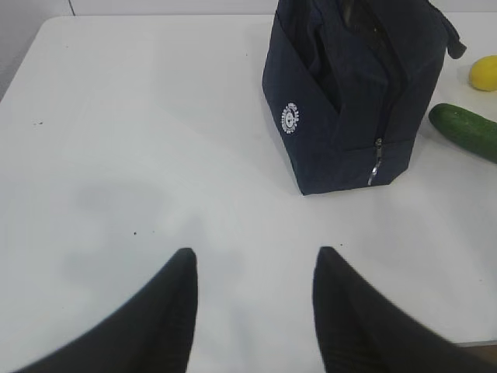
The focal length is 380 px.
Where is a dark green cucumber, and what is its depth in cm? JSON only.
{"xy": [468, 130], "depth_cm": 43.4}
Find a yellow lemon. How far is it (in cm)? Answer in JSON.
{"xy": [484, 70], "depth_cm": 50.2}
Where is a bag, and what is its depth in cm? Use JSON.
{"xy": [352, 69], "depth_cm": 31.3}
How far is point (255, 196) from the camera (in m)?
0.390
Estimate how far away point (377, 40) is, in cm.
31.5
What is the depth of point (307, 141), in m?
0.377
